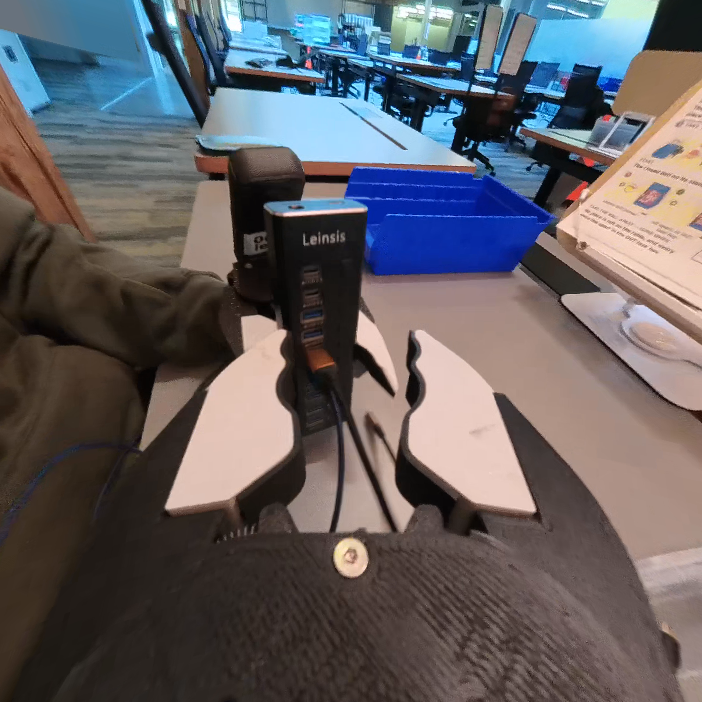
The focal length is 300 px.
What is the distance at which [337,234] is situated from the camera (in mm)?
145

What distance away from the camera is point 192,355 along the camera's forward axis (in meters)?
0.303

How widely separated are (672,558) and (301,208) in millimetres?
245

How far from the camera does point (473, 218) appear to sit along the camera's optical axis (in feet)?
1.410

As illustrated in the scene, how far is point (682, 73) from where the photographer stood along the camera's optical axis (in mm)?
1244

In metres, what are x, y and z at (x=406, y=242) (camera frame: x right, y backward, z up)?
(0.083, -0.444, 0.164)

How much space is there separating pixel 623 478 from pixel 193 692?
376 millimetres

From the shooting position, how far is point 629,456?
0.297 m

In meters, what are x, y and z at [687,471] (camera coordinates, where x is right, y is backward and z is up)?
(0.330, -0.291, -0.118)

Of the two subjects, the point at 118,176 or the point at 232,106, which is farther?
the point at 118,176

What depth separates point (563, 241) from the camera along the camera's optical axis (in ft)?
1.359

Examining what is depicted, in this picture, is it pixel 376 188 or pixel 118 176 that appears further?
pixel 118 176

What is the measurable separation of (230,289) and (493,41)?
3.224 metres

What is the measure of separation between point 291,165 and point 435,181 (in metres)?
0.507

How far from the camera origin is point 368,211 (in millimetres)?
591

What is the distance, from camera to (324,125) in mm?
1058

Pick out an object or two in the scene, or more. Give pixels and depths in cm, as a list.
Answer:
- grey table [494, 341]: 40.1 cm
- blue bin [448, 234]: 44.5 cm
- stand [647, 211]: 34.8 cm
- orange USB plug [320, 360]: 17.2 cm
- black USB hub [322, 303]: 16.4 cm

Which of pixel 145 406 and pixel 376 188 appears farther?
pixel 376 188
